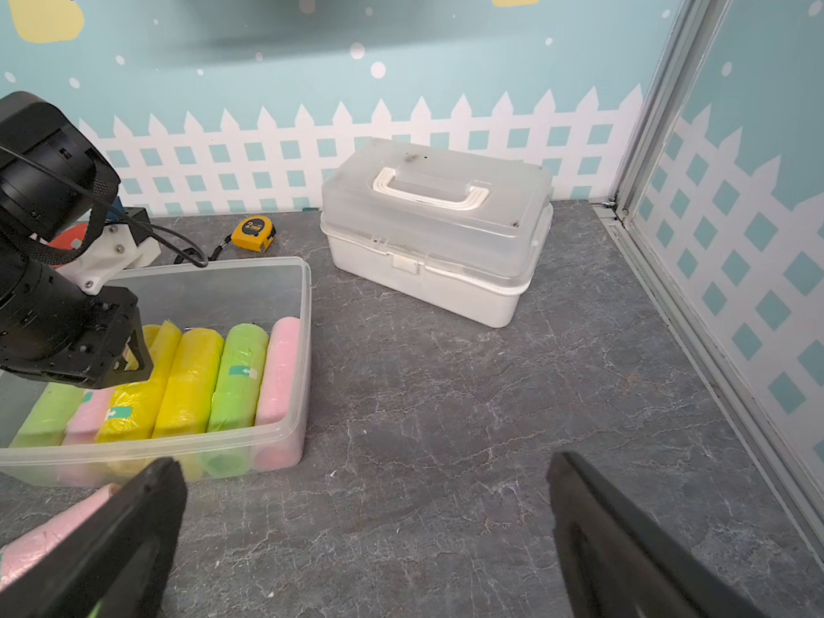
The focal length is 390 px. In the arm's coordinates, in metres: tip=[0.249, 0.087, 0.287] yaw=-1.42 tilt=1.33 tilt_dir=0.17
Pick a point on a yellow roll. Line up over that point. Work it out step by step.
Yellow roll: at (187, 403)
Where the gripper would land: below the picture
Gap right in the picture ≈ -0.190 m
Gap up in the picture ≈ 0.163 m
Picture right, in the arm's axes = (cos(yaw), sin(yaw)) = (cos(-1.42), sin(-1.42)) = (0.150, -0.989)
Picture up, in the arm's axes = (-sin(yaw), cos(yaw)) = (0.989, 0.150)
Move = gap right × picture right + gap up × picture up = -0.190 × (0.150, -0.989) + 0.163 × (0.989, 0.150) = (0.133, 0.212) m
Goal = tip + move = (0.249, 0.087) + (0.133, 0.212) = (0.382, 0.299) m
Distance to move = √(0.133² + 0.212²) = 0.250 m
Lined up before moving (within 0.02 m)? 0.250 ≥ 0.02, so no
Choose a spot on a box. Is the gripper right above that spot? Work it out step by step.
Box: at (217, 456)
Where the gripper would land: below the picture
Gap right in the picture ≈ -0.145 m
Gap up in the picture ≈ 0.115 m
Picture right, in the arm's axes = (cos(yaw), sin(yaw)) = (cos(-1.42), sin(-1.42)) = (0.150, -0.989)
Picture up, in the arm's axes = (-sin(yaw), cos(yaw)) = (0.989, 0.150)
Move = gap right × picture right + gap up × picture up = -0.145 × (0.150, -0.989) + 0.115 × (0.989, 0.150) = (0.092, 0.161) m
Goal = tip + move = (0.249, 0.087) + (0.092, 0.161) = (0.341, 0.248) m
Distance to move = √(0.092² + 0.161²) = 0.185 m
Lined up (within 0.02 m)? 0.185 ≥ 0.02, so no
